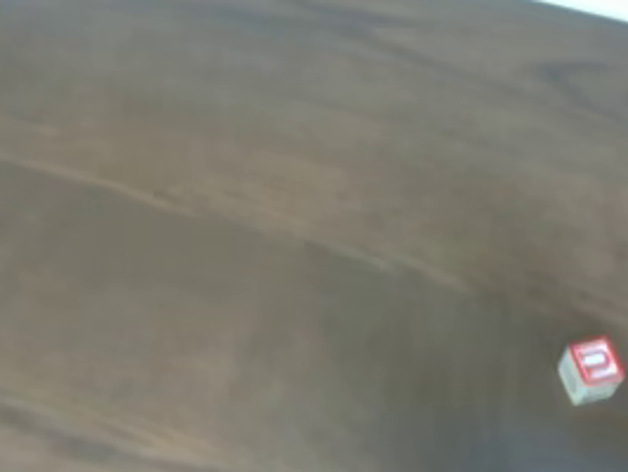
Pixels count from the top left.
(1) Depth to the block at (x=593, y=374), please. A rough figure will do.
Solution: 51 centimeters
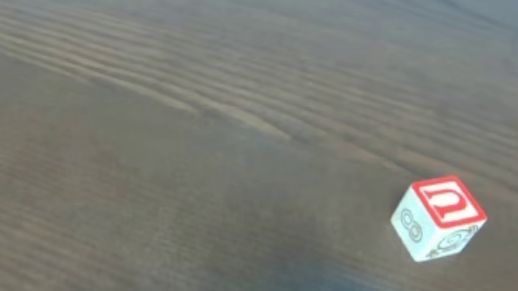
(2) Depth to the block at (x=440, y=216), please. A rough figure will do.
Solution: 25 centimeters
